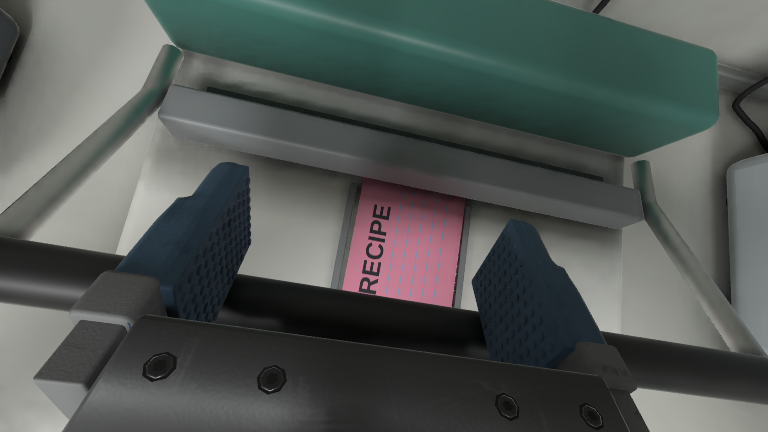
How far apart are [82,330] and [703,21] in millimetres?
495

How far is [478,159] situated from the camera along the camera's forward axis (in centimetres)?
22.1

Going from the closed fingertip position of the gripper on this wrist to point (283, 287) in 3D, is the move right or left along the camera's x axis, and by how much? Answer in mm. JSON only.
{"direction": "left", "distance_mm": 34}

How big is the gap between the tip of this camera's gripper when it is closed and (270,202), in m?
0.118

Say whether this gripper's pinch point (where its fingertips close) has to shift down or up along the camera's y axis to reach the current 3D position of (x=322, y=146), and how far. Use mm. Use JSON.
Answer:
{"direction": "up", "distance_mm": 48}

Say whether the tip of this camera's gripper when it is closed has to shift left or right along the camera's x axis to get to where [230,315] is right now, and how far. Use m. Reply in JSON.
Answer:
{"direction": "left", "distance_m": 0.050}

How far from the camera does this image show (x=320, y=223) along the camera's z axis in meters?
0.227

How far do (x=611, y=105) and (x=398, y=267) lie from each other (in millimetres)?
169

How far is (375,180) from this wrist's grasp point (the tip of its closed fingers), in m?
0.109

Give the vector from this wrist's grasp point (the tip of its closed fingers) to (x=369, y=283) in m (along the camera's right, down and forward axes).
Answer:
(-0.006, 0.039, 0.092)

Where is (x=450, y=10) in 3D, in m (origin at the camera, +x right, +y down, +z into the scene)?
(0.038, -0.116, 0.190)

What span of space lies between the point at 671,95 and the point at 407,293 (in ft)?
0.678

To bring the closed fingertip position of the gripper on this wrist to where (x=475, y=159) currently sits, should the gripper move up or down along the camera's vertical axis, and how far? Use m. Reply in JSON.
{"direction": "up", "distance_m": 0.043}

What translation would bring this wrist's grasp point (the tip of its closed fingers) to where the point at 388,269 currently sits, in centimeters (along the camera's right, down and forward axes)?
(0.6, 3.0, 9.6)

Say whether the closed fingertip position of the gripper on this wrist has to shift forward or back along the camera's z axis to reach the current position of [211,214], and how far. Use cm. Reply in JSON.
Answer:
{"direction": "back", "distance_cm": 3.9}

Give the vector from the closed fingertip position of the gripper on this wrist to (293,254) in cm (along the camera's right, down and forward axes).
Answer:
(-5.6, 1.9, 8.9)

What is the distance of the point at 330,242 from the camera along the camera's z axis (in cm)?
22.6

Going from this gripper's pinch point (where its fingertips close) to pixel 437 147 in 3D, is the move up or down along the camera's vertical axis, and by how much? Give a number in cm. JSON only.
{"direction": "up", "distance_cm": 5.1}

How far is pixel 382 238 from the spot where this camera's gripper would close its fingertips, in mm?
99

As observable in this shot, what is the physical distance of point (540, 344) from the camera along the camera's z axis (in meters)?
0.096
